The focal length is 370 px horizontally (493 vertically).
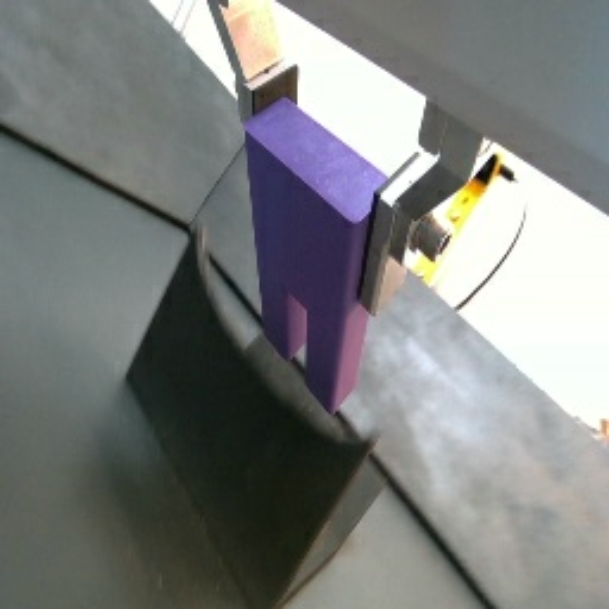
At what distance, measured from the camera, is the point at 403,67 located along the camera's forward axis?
0.241 feet

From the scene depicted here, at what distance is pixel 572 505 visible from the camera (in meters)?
0.34

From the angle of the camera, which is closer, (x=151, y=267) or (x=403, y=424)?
(x=151, y=267)

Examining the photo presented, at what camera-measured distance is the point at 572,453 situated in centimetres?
37.2

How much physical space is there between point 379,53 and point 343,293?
64mm

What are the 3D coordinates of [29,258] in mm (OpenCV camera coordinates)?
(-161, -22, 222)

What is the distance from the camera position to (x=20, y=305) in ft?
0.61

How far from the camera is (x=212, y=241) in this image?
50.4 centimetres

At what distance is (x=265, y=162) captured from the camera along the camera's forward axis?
12.8 centimetres

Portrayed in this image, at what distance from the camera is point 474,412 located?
388 mm

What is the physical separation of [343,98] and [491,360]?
0.54m

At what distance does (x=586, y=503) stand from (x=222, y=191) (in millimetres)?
515

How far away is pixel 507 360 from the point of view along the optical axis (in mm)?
428

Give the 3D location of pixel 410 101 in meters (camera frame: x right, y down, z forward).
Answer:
(0.235, -0.322, 0.770)

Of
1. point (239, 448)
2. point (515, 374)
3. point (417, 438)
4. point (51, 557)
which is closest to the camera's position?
point (51, 557)

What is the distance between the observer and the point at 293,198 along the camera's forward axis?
124mm

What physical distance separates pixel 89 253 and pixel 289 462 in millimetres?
213

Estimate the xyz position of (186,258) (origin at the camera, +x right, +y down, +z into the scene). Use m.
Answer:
(-0.057, -0.019, 0.191)

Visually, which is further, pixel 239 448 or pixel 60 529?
pixel 239 448

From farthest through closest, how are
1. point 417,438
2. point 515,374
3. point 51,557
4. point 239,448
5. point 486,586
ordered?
point 515,374 → point 417,438 → point 486,586 → point 239,448 → point 51,557

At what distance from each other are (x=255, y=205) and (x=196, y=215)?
1.343 ft

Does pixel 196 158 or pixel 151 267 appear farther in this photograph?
pixel 196 158

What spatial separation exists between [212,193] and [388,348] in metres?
0.31
